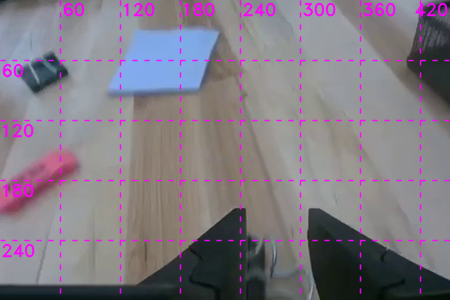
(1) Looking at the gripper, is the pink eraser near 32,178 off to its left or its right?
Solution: left
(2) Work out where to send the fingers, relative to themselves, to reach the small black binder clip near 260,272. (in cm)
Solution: 0.5 centimeters left, 3.4 centimeters down, 1.5 centimeters forward
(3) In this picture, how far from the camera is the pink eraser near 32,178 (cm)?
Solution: 19.0 centimeters
